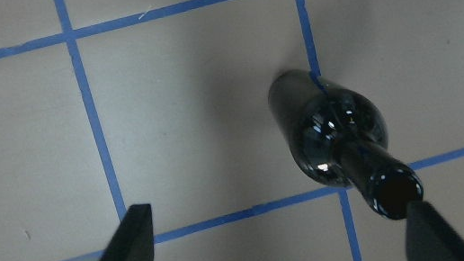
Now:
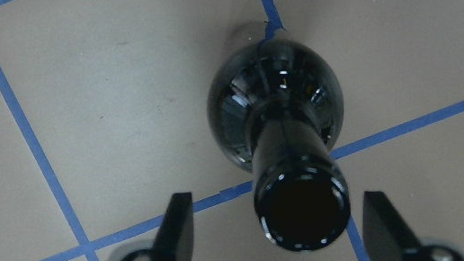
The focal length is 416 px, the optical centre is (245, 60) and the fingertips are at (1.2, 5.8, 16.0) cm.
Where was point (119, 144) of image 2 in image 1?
[174, 159]
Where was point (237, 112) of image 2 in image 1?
[315, 136]
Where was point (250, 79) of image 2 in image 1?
[325, 116]
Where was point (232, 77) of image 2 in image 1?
[312, 114]
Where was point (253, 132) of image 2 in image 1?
[334, 150]
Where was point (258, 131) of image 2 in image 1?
[340, 149]
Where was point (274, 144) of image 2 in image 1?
[365, 156]
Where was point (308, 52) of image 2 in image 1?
[364, 99]
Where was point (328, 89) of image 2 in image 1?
[380, 127]
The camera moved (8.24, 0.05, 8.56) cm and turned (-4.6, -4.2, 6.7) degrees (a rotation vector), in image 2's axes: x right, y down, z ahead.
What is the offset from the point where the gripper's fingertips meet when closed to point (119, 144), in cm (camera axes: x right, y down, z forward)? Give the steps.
Same point in image 1: (174, 159)
Lens distortion: small
With the camera's turn undone = (174, 159) rotated by (4.6, 4.2, -6.7) degrees = (216, 129)
Shift in x = 216 - 119 = 97 px
Pixels from centre = 216 - 245 = -29 px
Depth = (focal length × move right - pixels from centre × move ahead) / shift = (416 × 8.24 - (-29) × 8.56) / 97 = (3427.84 - (-248.24)) / 97 = 3676.08 / 97 = 37.9 cm
Right of the camera = (x - centre x) × depth / focal length = (119 - 245) × 37.9 / 416 = -11.5 cm
Down from the camera = (y - centre y) × depth / focal length = (144 - 60) × 37.9 / 416 = 7.7 cm
Offset = (right, down, depth) - fingertips = (-11.5, 7.7, 37.9) - (1.2, 5.8, 16.0) = (-12.7, 1.9, 21.9) cm
Between the fingers? no
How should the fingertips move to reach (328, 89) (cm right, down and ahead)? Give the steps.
Same point in image 1: (380, 127)
Lens distortion: small
With the camera's turn undone = (380, 127) rotated by (4.6, 4.2, -6.7) degrees = (418, 76)
Shift in x = 418 - 328 = 90 px
Pixels from centre = 418 - 245 = 173 px
Depth = (focal length × move right - pixels from centre × move ahead) / shift = (416 × 8.24 - 173 × 8.56) / 90 = (3427.84 - 1480.88) / 90 = 1946.96 / 90 = 21.6 cm
Right of the camera = (x - centre x) × depth / focal length = (328 - 245) × 21.6 / 416 = 4.3 cm
Down from the camera = (y - centre y) × depth / focal length = (89 - 60) × 21.6 / 416 = 1.5 cm
Offset = (right, down, depth) - fingertips = (4.3, 1.5, 21.6) - (1.2, 5.8, 16.0) = (3.1, -4.3, 5.6) cm
Between the fingers? no
